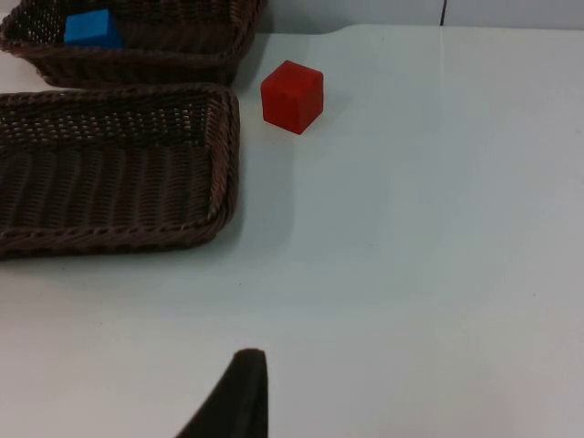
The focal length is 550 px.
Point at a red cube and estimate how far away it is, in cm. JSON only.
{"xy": [292, 96], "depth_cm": 55.8}
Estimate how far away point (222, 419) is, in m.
0.082
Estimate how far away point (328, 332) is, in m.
0.437
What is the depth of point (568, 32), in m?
0.694
